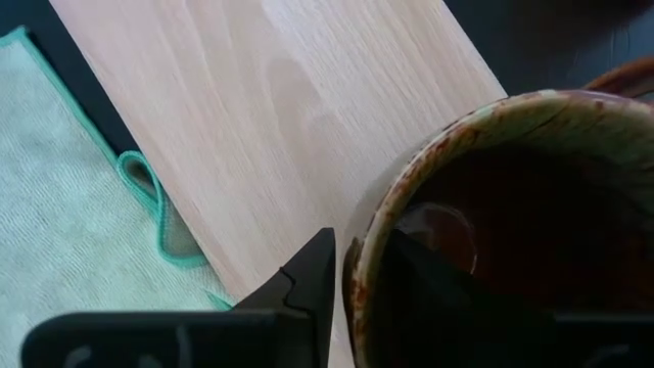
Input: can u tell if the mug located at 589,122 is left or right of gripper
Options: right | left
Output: right
